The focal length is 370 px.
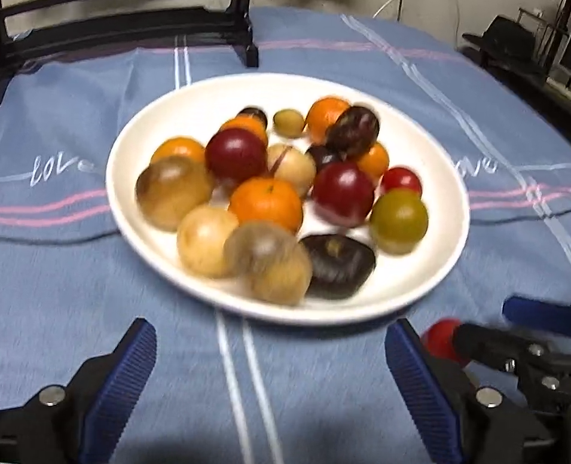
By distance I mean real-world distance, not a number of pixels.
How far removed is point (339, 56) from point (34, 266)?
444mm

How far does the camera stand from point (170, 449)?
0.141 m

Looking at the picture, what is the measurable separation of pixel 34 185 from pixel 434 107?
420 millimetres

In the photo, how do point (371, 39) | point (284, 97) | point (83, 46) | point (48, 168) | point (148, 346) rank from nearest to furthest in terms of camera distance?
point (148, 346) < point (48, 168) < point (284, 97) < point (83, 46) < point (371, 39)

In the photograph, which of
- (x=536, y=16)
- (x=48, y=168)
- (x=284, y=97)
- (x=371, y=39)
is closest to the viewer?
(x=48, y=168)

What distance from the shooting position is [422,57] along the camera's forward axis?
1.663 feet

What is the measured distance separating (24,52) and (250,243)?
0.449 m

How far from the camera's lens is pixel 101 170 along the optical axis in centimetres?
25.0

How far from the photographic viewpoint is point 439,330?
0.595ft

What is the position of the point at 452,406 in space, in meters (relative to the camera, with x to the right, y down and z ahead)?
(0.039, 0.041, 0.072)

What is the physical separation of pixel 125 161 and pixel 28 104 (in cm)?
20.7

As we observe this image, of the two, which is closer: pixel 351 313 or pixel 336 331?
pixel 351 313

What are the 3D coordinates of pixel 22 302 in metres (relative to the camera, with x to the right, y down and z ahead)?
(-0.153, 0.043, 0.172)

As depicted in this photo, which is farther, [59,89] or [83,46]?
[83,46]

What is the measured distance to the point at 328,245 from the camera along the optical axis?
0.201 metres

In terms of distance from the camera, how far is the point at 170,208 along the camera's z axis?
199 mm

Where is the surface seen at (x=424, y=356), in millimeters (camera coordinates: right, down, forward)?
(39, 35, 93)

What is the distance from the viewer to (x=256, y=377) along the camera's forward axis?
0.175 m

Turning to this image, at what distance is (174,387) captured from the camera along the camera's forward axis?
0.162 m

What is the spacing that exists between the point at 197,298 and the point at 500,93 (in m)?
0.551

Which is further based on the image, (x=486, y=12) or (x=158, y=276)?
(x=486, y=12)

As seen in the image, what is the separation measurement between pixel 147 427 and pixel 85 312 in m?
0.074

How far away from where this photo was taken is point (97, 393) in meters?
0.073
